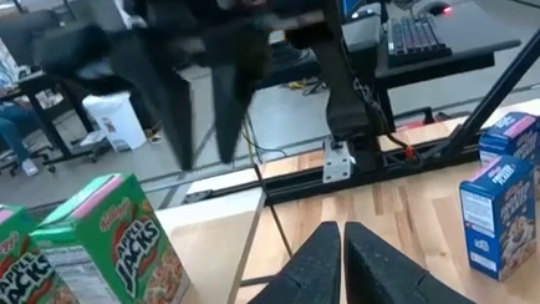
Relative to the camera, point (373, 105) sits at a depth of 0.645 m.
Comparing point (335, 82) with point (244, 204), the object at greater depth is point (335, 82).
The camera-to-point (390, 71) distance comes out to 1.014 m.
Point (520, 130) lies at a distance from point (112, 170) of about 3.822 m.
